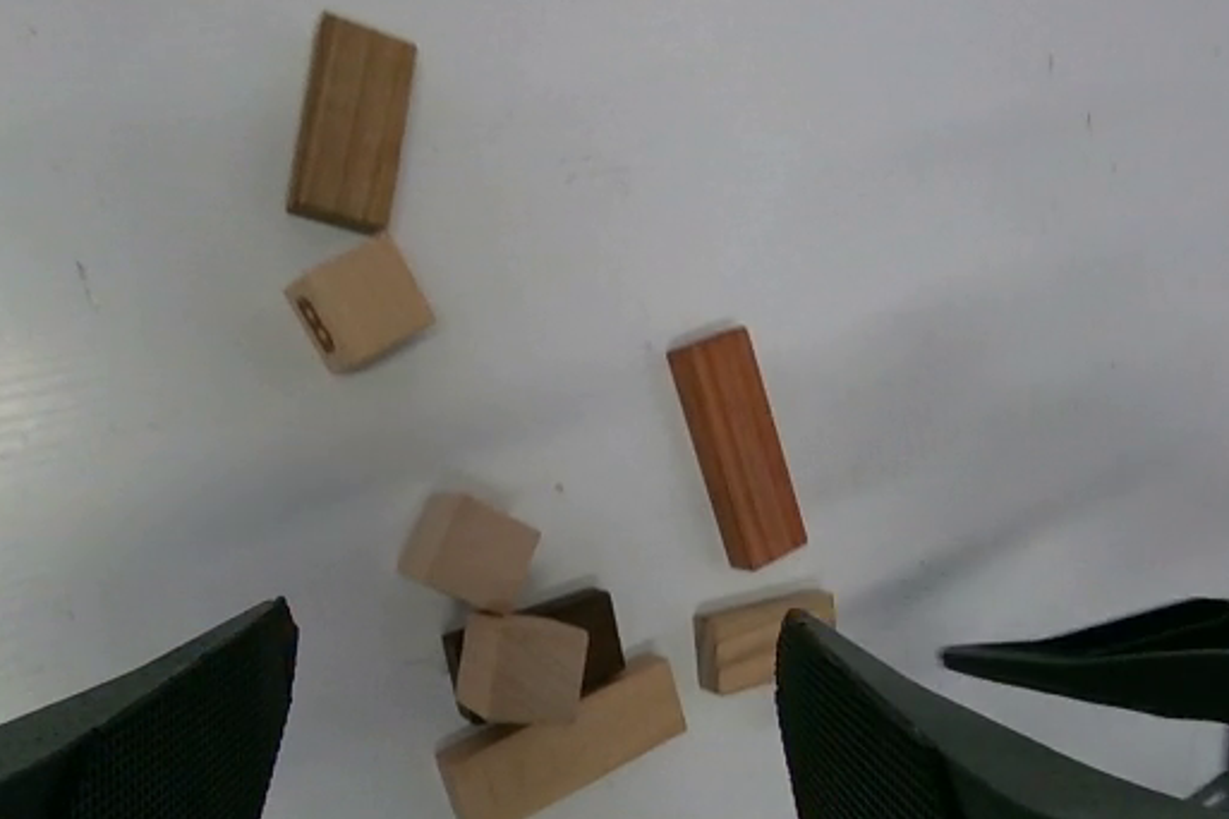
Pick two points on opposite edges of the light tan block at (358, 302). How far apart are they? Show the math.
Real span ≈ 3.0 cm
Endpoints: (335, 259), (387, 354)
Span in the image = √((387 − 335)² + (354 − 259)²) = 108 px
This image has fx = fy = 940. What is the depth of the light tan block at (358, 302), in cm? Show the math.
Distance = focal length × real span ÷ span in the image = 940 × 3.0 ÷ 108 = 26.1 cm
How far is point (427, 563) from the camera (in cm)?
28.7
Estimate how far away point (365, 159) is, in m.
0.28
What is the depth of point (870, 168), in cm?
39.4
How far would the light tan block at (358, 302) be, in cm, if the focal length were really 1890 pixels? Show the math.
Distance = focal length × real span ÷ span in the image = 1890 × 3.0 ÷ 108 = 52.5 cm
